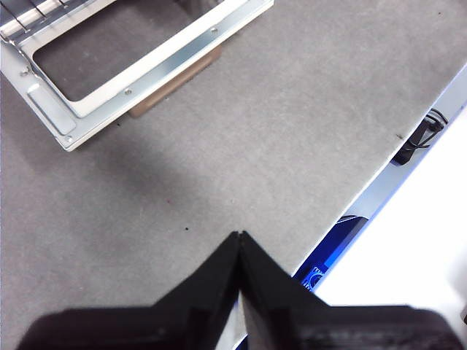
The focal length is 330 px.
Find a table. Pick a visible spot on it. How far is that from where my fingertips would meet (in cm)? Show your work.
Where the fingertips would meet: pixel (241, 255), depth ~ 12.3 cm
Table: pixel (292, 109), depth ~ 40.2 cm
Forward = object depth - fingertip depth = 40.2 - 12.3 = 27.9 cm
Right of the fingertips ~ 6.4 cm
Down from the fingertips ~ -11.0 cm
Total distance = sqrt(forward**2 + right**2 + down**2) = sqrt(27.9**2 + 6.4**2 + (-11.0)**2) = 30.7 cm
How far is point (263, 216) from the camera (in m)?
0.36
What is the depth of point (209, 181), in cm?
37.0
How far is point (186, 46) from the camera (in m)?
0.37
